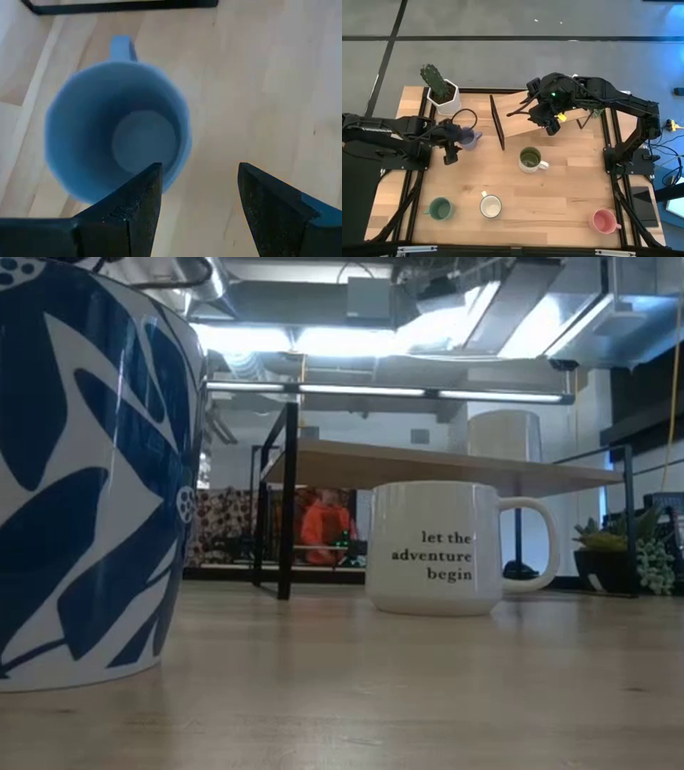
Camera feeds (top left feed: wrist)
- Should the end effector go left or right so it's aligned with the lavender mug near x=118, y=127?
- left
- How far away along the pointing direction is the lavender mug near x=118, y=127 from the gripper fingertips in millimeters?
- 121 millimeters
